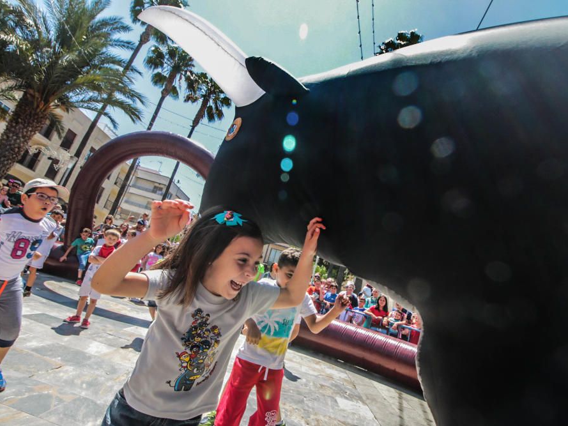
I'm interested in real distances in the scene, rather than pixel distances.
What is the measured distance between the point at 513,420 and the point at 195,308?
1093 mm

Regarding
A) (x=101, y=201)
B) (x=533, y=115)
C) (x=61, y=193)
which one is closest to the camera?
(x=533, y=115)

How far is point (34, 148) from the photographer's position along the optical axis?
15110 millimetres

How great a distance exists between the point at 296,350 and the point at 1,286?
5383 mm

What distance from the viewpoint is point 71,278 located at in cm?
812

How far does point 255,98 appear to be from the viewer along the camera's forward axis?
1.35 metres

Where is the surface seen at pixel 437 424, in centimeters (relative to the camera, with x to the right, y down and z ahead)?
(40, 55, 87)

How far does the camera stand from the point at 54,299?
5.59 m

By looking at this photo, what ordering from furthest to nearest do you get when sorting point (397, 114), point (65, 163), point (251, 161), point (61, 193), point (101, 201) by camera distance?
point (101, 201) > point (65, 163) > point (61, 193) > point (251, 161) > point (397, 114)

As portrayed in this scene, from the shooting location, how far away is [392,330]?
304 inches

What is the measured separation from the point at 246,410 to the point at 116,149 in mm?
3918

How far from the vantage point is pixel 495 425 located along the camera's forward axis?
744 millimetres

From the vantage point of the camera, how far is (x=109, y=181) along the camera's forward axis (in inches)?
1272

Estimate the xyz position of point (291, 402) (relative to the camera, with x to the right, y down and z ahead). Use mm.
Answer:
(73, 2021, 3528)

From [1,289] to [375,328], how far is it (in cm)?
741

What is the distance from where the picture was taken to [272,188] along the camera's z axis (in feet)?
3.86

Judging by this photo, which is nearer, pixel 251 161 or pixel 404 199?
pixel 404 199

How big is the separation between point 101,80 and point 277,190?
1150 cm

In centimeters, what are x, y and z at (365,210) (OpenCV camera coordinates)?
(24, -1, 99)

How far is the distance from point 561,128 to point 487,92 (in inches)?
7.2

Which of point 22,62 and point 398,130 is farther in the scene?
point 22,62

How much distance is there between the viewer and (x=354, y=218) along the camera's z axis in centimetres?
102

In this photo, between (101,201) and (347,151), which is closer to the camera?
(347,151)
